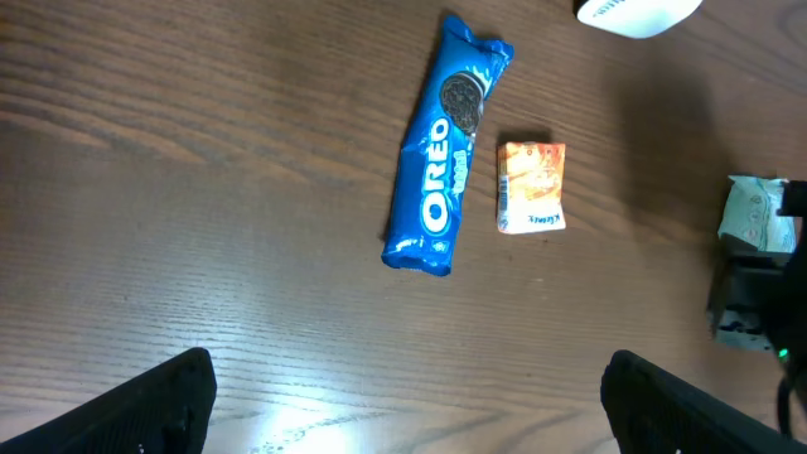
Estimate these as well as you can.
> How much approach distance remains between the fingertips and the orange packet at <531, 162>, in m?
around 0.250 m
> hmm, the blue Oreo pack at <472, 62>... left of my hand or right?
right
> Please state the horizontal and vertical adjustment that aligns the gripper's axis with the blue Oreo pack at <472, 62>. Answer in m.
0.049 m right and 0.049 m up
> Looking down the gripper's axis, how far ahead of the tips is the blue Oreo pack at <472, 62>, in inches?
around 10.3 in
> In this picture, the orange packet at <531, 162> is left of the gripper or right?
right
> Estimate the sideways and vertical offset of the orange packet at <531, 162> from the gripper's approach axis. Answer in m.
0.101 m right and 0.025 m down
